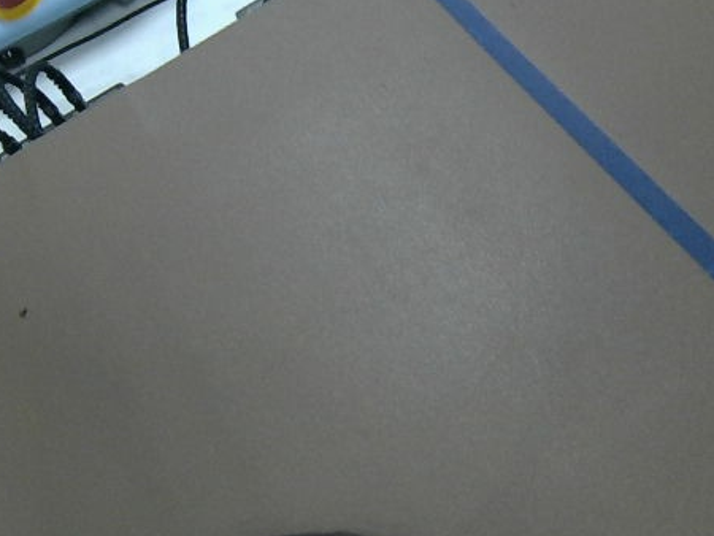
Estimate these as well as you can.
What depth would a depth sensor at the camera report for the point at (354, 24) in centimetres? Just the number. Answer: 32.7
Is the point at (0, 62) set back farther from the camera than the point at (276, 225)? (yes/no) Answer: yes
For this image, determine the depth of the point at (307, 145). Report lengths in centimetres. Just the number. Answer: 30.1
how far away is the point at (276, 225) from the point at (635, 413)
Report lengths in centimetres. Just the number. Answer: 14.6
Compute the depth of the point at (635, 413) in camera coordinates. Report lengths in centimetres. Just the number. Answer: 22.2
Find the depth of the point at (652, 386). Report lengths in centimetres. Just the number. Answer: 22.5
Estimate the camera's range to the point at (654, 403). Report lengths in centimetres. Just the number. Answer: 22.2
How far off is the point at (652, 386) from the point at (354, 24) in centimetres? Just the number. Answer: 20.0
